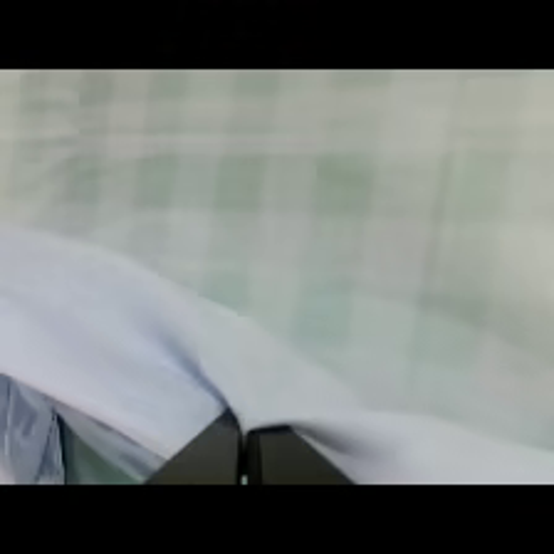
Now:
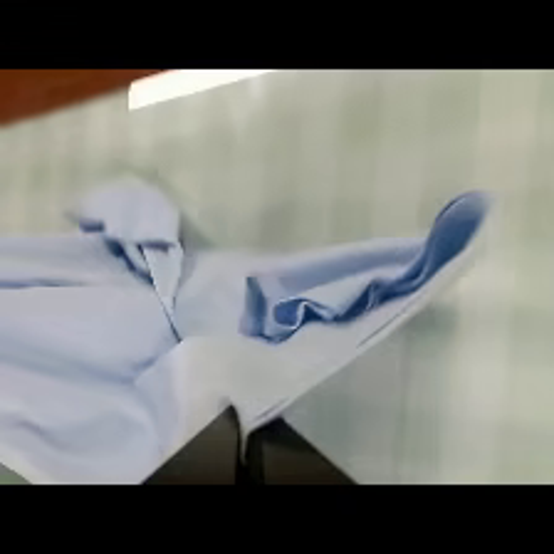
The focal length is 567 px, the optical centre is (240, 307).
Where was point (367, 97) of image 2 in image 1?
out of view
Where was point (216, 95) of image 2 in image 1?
out of view
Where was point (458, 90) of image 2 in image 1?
out of view
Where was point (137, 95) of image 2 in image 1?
out of view
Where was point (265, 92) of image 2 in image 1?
out of view
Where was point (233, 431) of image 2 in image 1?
on the gripper
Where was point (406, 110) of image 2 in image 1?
out of view
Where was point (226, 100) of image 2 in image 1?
out of view
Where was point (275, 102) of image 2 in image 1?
out of view
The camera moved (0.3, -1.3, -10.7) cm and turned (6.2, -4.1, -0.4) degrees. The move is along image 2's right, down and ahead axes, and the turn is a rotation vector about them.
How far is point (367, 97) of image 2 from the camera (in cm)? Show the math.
In image 1: out of view, so can't triangulate
Depth by eye ≈ 45.2 cm
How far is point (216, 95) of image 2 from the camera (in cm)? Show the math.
In image 1: out of view, so can't triangulate
Depth by eye ≈ 53.7 cm
